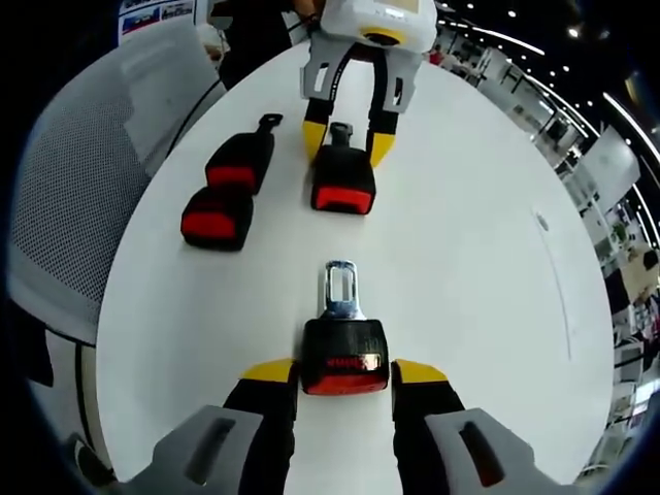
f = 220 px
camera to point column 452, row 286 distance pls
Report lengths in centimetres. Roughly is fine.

Approximately 18 centimetres.

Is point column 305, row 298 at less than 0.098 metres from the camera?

No.

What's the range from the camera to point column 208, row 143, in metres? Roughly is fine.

Approximately 0.21 metres.

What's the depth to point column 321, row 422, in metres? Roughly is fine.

Approximately 0.11 metres.

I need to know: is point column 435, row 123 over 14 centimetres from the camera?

Yes.

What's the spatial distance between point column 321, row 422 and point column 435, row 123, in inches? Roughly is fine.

Approximately 19 inches.

